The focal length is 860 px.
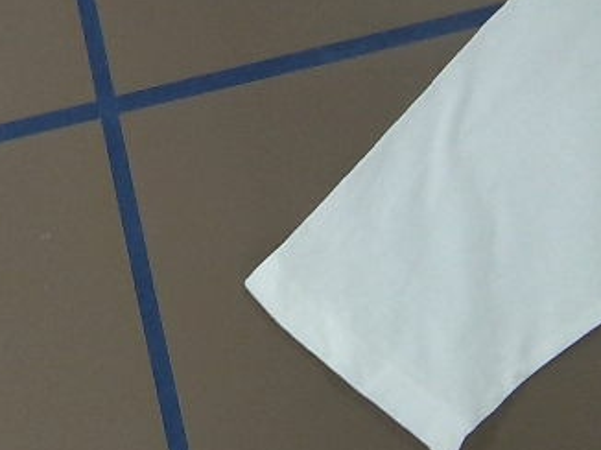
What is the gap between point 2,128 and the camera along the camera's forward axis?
1.465 ft

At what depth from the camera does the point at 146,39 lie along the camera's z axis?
45.7cm

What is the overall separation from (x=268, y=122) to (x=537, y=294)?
16.2 centimetres

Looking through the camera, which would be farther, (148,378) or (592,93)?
(592,93)

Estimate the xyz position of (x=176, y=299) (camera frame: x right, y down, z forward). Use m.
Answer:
(-0.064, 0.039, 0.440)

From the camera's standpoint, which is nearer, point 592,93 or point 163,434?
point 163,434

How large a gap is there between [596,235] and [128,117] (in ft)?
0.818

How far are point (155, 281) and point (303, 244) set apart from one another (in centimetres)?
7.9

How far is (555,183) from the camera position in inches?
17.99

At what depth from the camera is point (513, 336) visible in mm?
446

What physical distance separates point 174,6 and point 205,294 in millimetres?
157

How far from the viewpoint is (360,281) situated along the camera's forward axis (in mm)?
446

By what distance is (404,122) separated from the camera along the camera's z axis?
45.8 cm

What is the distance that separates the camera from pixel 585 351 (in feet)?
1.466

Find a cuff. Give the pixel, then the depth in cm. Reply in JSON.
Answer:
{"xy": [360, 371], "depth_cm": 44.0}

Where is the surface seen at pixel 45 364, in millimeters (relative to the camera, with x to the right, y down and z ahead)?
(-131, 72, 433)

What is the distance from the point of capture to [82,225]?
442mm
